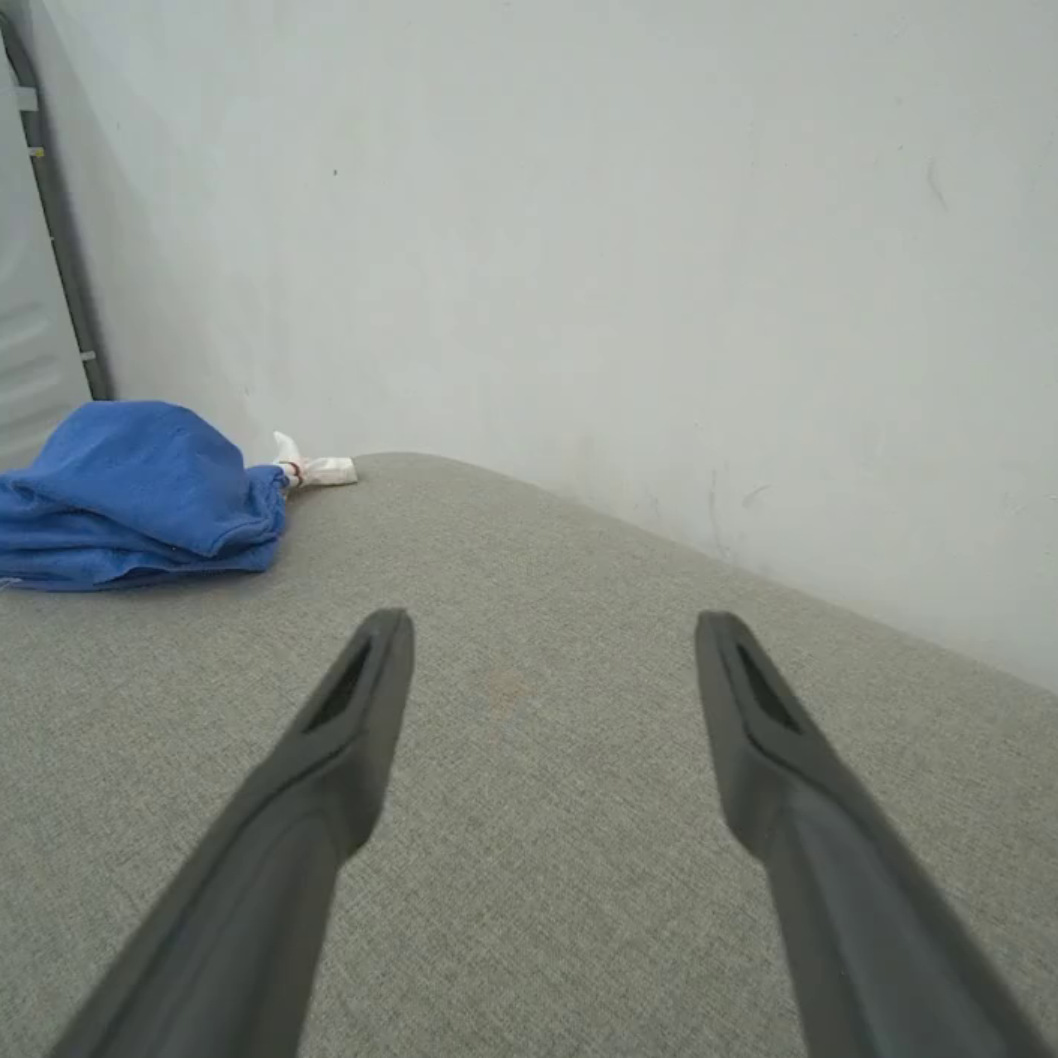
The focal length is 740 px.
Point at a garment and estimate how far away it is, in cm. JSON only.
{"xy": [137, 504], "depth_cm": 38.7}
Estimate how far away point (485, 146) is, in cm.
64.3
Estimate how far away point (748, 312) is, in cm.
52.9
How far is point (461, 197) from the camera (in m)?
0.69
